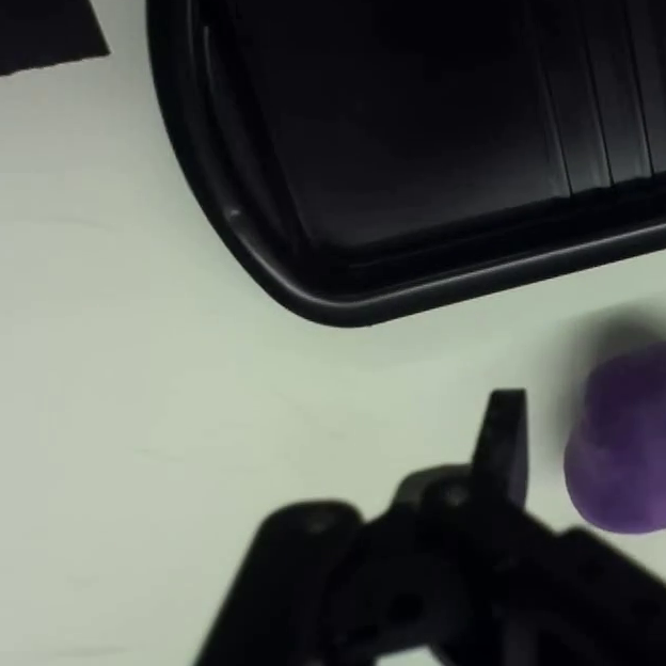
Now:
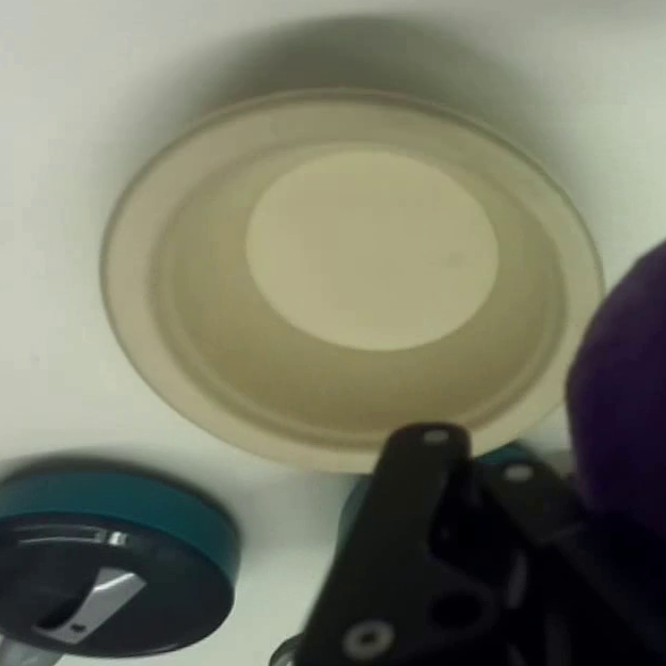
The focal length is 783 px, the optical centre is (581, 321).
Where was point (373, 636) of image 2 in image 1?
on the gripper
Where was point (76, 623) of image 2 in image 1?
out of view
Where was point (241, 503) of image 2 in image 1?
out of view
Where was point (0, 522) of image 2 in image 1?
out of view
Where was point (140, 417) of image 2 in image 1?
out of view
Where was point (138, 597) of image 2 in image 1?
out of view
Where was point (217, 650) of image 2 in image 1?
out of view
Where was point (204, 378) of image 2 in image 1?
out of view
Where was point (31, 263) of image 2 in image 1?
out of view
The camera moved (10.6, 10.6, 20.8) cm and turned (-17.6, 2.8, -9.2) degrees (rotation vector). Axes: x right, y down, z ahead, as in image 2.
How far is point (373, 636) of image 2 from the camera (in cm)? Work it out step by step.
Same point in image 1: it moves with the camera, so can't triangulate
Depth: about 8.8 cm
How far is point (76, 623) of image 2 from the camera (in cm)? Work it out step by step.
Same point in image 1: out of view, so can't triangulate
Depth: about 33.7 cm
